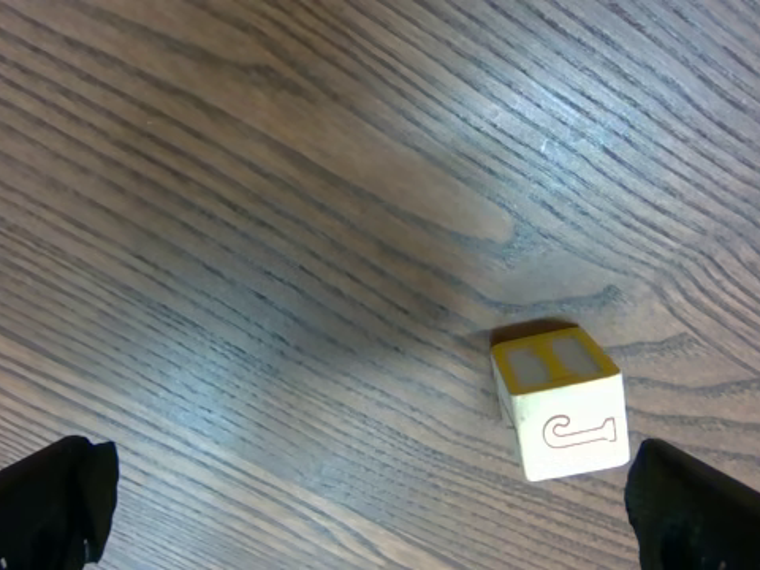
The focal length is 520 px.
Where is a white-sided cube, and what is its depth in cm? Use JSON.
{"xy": [559, 380], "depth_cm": 14.0}
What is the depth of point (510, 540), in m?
0.196
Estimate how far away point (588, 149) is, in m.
0.144
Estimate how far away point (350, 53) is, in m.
0.138
